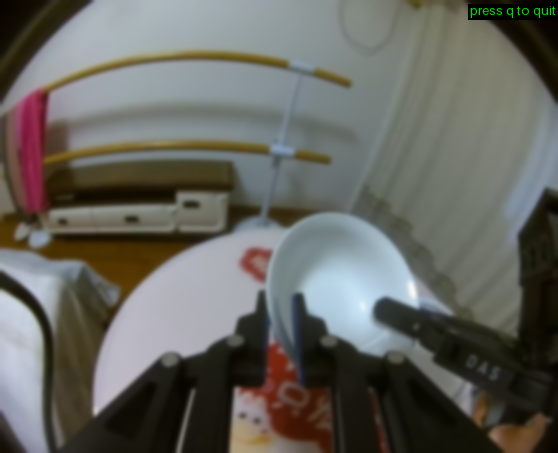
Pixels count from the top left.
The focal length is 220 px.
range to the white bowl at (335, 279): 17cm
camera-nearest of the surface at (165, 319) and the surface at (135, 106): the surface at (165, 319)
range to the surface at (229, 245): 37cm
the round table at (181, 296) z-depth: 28cm
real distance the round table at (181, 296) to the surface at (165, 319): 4cm
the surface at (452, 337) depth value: 8cm
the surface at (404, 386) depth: 5cm
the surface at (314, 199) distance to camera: 174cm
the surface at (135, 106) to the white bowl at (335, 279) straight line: 146cm
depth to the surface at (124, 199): 99cm
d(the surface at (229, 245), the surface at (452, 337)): 35cm
